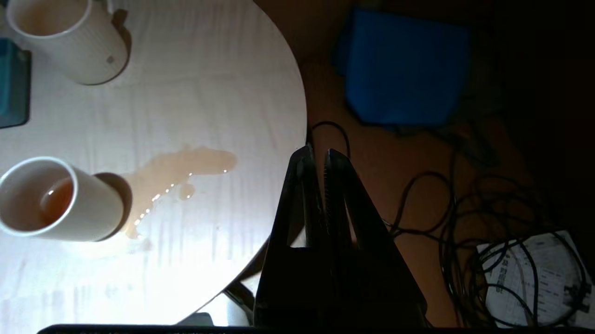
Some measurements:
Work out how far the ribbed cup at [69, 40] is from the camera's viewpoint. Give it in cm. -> Approx. 34.6 cm.
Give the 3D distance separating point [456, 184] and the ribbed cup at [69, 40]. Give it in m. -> Approx. 0.767 m.
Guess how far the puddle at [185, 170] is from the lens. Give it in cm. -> Approx. 38.9 cm.
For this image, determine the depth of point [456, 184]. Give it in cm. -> Approx. 71.1 cm.
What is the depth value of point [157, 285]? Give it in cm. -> Approx. 34.3 cm.
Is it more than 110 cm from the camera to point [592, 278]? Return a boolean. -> False
